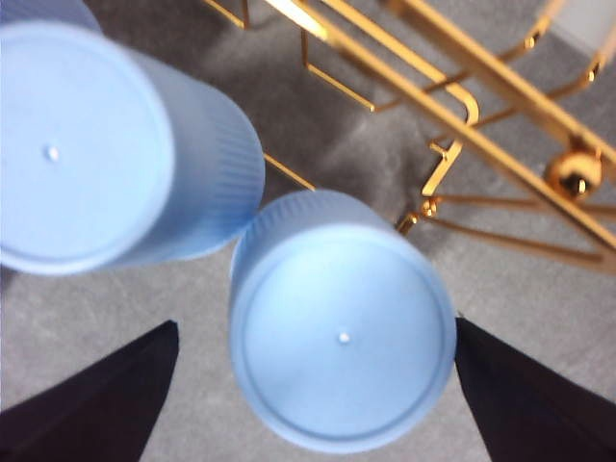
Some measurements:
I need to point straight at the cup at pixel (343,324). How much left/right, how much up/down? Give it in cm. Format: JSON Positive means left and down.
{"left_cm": -0.6, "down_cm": -1.3}
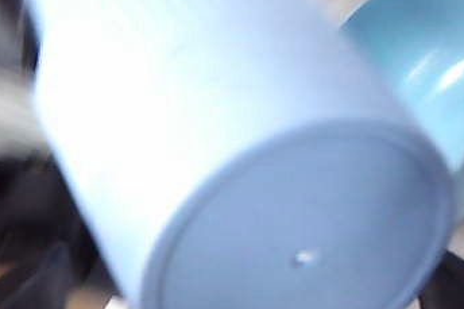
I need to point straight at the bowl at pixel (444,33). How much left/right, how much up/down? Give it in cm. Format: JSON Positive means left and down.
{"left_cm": -9.6, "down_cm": -0.4}
